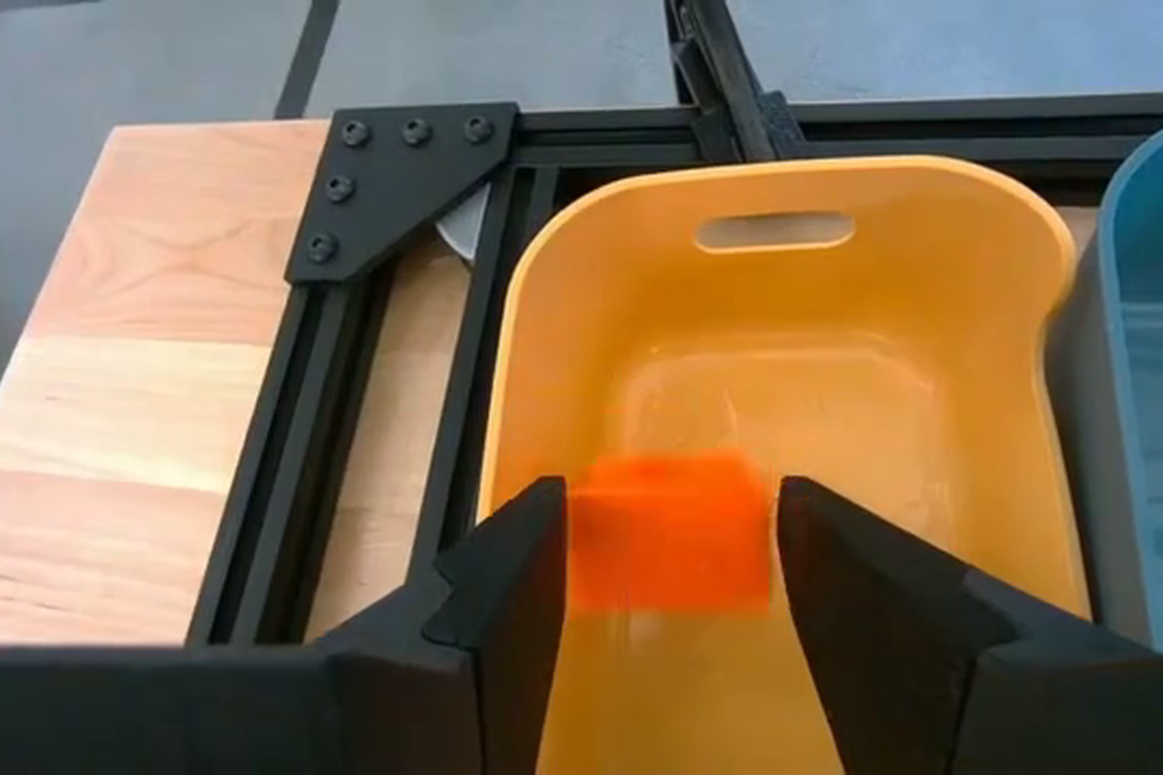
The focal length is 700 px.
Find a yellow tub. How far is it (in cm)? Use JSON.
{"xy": [554, 369], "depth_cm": 15.9}
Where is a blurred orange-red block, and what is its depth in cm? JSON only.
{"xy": [664, 534], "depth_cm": 11.5}
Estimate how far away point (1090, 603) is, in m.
0.122
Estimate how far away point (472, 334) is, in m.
0.186
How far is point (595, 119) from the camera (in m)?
0.204
